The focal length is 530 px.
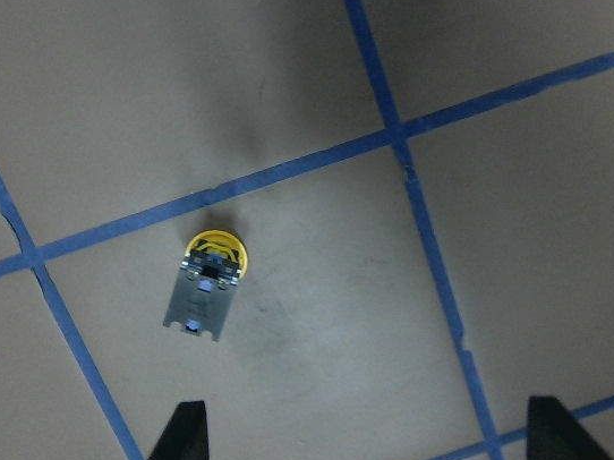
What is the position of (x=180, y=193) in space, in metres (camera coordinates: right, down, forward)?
(-0.076, -0.022, 0.321)

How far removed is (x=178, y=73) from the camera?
0.30m

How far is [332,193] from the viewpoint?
0.32 m

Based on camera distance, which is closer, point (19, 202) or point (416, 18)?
point (416, 18)

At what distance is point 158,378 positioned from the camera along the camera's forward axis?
0.35m

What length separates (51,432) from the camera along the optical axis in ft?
1.19

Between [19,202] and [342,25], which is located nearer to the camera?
[342,25]

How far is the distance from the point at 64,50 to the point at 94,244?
4.44 inches

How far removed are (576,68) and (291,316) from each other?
232 millimetres

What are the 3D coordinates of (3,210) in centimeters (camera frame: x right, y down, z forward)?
(-18.0, -1.2, 32.0)

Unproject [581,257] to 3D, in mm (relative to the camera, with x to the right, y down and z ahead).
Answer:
(181, 18, 343)

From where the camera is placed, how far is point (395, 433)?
14.73 inches

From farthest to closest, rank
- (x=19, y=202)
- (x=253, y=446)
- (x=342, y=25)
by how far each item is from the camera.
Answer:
1. (x=253, y=446)
2. (x=19, y=202)
3. (x=342, y=25)

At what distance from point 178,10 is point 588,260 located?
0.30 metres

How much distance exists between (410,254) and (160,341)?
0.17 m

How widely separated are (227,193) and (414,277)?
0.13 m

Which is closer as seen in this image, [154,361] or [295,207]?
[295,207]

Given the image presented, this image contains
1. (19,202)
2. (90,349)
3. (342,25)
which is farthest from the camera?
(90,349)

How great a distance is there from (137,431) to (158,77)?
234 mm

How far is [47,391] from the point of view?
13.96 inches

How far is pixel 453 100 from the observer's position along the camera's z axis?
311mm

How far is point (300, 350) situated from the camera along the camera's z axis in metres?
0.35

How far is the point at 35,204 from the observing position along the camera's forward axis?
0.32 meters
